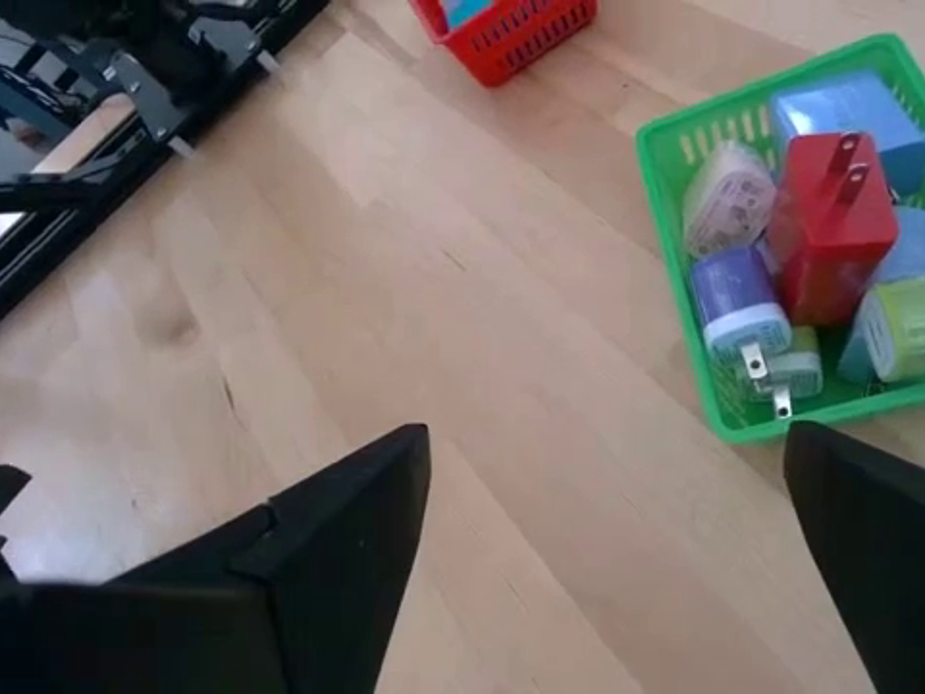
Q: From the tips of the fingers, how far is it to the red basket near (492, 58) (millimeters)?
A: 360 mm.
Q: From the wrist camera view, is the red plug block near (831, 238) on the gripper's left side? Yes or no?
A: no
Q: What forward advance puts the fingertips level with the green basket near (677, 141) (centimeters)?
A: Approx. 19.8 cm.
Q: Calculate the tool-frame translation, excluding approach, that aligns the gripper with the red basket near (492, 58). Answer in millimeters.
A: Move 53 mm left and 86 mm up.
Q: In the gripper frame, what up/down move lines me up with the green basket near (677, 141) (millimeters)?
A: It's 42 mm up in the gripper's frame.
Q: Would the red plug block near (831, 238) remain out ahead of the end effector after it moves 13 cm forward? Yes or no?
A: no
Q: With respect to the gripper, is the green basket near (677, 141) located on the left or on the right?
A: Right, as far as I can tell.
